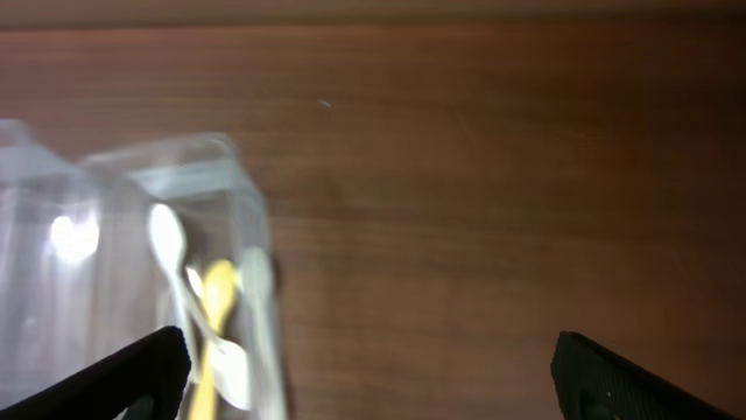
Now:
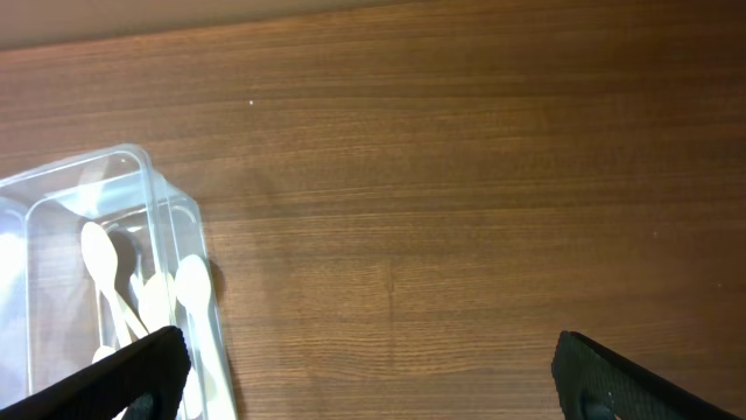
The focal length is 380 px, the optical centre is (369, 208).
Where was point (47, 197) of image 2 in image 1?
[127, 176]
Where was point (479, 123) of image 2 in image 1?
[551, 148]
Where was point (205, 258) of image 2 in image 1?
[268, 252]
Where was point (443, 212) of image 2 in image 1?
[508, 234]
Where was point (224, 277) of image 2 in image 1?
[285, 272]
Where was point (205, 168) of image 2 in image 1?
[274, 164]
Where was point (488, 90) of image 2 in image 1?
[562, 116]
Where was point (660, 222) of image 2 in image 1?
[734, 269]
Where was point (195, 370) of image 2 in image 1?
[248, 361]
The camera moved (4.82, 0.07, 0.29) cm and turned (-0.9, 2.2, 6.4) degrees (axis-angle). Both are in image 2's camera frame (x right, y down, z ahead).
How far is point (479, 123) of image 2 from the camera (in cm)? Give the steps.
Same point in image 1: (551, 148)
Lens distortion: small
Without the rotation = (551, 148) rotated by (0.9, -2.2, -6.4) degrees = (526, 124)
Shift in x = 526 - 479 = 47 px
Pixels from centre = 526 - 369 = 157 px
Depth = (focal length * move right - pixels from centre * move ahead) / shift = (380 * 4.82 - 157 * 0.29) / 47 = (1831.6 - 45.53) / 47 = 1786.07 / 47 = 38.0 cm
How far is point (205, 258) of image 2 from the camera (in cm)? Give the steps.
Same point in image 1: (268, 252)
Lens distortion: small
Without the rotation = (268, 252) rotated by (0.9, -2.2, -6.4) degrees = (258, 258)
Shift in x = 258 - 205 = 53 px
Pixels from centre = 258 - 369 = -111 px
Depth = (focal length * move right - pixels from centre * move ahead) / shift = (380 * 4.82 - (-111) * 0.29) / 53 = (1831.6 - (-32.19)) / 53 = 1863.79 / 53 = 35.2 cm
